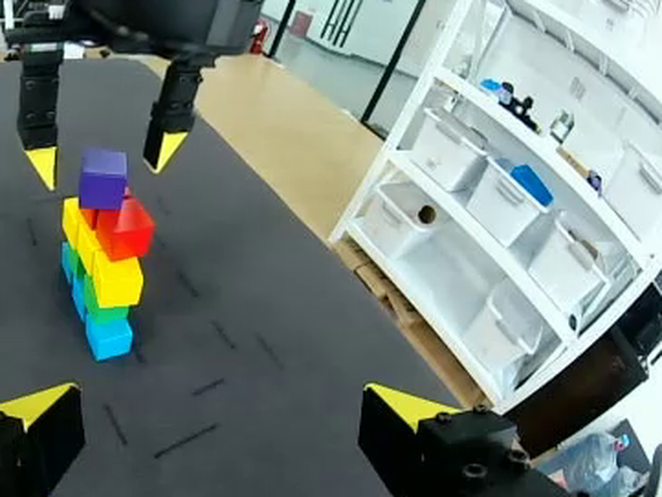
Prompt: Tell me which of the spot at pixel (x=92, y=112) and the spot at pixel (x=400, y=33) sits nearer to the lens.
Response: the spot at pixel (x=92, y=112)

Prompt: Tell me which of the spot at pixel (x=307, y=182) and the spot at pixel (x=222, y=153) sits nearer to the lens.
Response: the spot at pixel (x=222, y=153)

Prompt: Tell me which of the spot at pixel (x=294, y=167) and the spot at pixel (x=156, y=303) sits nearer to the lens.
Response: the spot at pixel (x=156, y=303)

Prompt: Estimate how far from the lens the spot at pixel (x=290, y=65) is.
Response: approximately 3.75 m

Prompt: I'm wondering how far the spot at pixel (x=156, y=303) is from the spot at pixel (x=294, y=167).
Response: approximately 2.02 m

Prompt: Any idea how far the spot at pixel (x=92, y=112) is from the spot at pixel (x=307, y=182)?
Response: approximately 1.73 m

